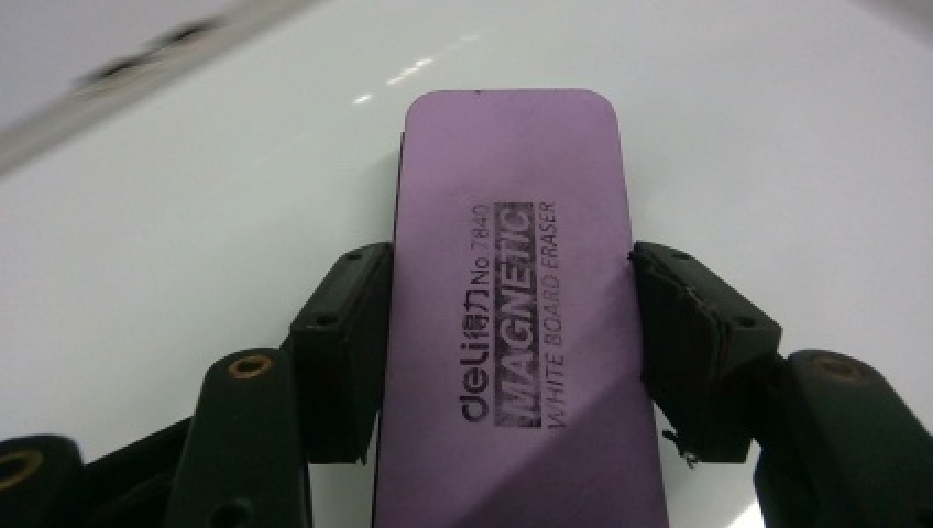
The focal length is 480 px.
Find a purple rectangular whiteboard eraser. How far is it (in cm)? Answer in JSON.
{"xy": [520, 436], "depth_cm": 7.8}
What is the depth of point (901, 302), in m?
0.122
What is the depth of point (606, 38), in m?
0.160
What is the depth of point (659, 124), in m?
0.146
